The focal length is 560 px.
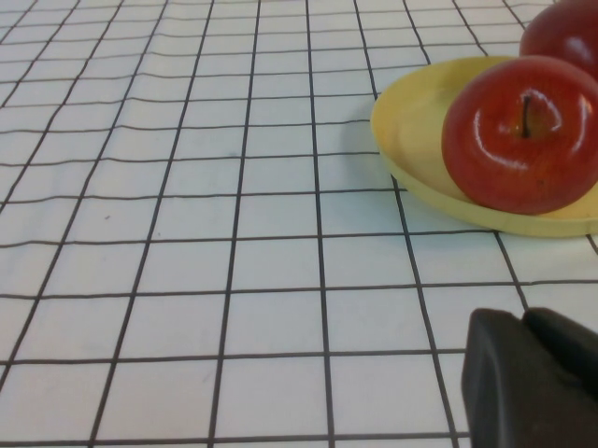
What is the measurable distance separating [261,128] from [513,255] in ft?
0.619

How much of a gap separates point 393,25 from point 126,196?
29.7cm

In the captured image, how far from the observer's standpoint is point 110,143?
1.266ft

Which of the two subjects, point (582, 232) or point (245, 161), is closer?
point (582, 232)

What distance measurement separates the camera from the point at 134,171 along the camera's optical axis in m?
0.361

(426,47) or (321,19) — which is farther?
(321,19)

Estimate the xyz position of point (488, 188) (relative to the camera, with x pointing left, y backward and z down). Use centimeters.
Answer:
(-9.4, -27.7, -2.1)

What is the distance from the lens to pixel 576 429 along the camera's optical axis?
7.2 cm

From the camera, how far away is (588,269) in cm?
27.9

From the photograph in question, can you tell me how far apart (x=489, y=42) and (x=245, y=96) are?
212 millimetres

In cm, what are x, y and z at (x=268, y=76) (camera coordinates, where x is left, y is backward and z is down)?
(2.1, -44.6, -12.3)

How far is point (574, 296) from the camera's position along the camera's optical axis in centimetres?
26.6

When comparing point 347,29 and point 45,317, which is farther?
point 347,29

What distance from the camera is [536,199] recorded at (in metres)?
0.271

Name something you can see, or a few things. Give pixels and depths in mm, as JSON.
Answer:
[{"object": "yellow plate", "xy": [417, 120], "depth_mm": 385}, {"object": "apple", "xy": [518, 135], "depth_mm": 267}]

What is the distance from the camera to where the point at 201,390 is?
0.789ft

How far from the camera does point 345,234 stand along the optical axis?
307mm

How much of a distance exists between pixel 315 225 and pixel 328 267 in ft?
0.110
